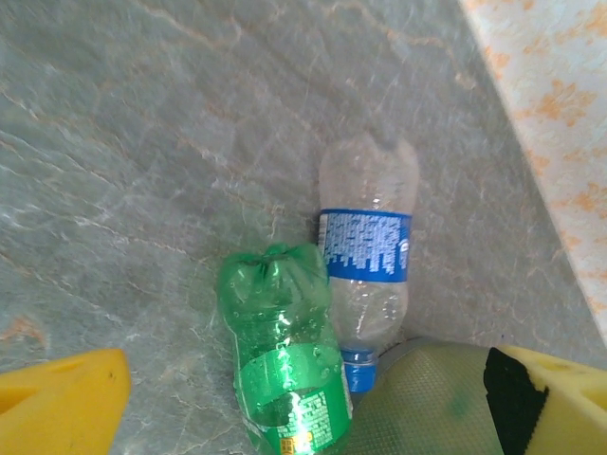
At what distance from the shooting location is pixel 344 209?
8.70 inches

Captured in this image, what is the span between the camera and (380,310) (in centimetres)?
21.9

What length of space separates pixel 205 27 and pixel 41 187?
0.412ft

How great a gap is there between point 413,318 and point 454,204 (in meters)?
0.117

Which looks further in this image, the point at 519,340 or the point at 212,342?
the point at 519,340

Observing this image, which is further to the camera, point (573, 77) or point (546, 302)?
point (546, 302)

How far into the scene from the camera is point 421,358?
27.8cm

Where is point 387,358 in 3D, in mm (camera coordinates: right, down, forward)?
(69, 102, 290)

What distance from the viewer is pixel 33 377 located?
0.246ft

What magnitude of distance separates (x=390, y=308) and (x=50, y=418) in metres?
0.182

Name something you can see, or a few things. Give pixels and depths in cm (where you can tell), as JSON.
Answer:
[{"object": "green bottle", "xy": [285, 365], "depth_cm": 18.0}, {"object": "clear bottle", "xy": [368, 256]}]

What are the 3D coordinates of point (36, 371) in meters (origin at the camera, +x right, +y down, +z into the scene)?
(-0.055, 0.030, 0.078)

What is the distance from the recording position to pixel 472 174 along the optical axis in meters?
0.370

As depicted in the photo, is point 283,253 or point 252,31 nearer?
point 283,253

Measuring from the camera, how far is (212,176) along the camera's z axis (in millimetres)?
217

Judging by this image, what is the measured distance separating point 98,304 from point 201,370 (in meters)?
0.068

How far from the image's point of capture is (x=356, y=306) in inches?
8.54

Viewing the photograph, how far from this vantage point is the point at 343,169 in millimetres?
225
